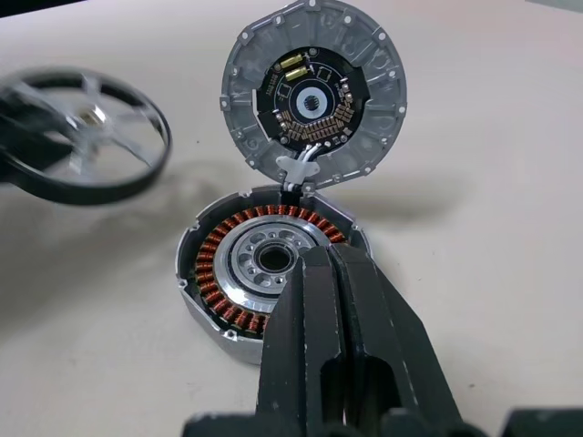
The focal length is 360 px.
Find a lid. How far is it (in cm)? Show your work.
Pixel: (314, 93)
Endpoints: (231, 135), (398, 57)
Apparent span = √((398 - 231)² + (135 - 57)²) = 184 px
Physical span ≈ 8.7 cm
Distance = focal length · physical span / apparent span = 360 · 8.7 / 184 = 17.0 cm
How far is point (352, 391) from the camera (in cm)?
6.6
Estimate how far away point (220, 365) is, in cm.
16.1
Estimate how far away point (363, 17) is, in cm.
15.4
